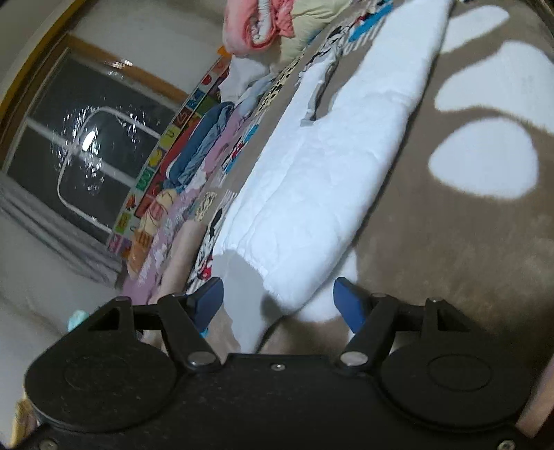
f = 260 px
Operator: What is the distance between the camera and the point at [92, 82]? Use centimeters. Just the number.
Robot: 142.7
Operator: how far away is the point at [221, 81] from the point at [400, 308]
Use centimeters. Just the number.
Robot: 205.0
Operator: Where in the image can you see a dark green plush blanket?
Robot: no dark green plush blanket in this image
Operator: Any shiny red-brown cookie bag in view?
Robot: no
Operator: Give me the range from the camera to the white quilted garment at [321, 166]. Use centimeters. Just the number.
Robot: 20.2
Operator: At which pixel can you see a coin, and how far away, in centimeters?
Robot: not visible
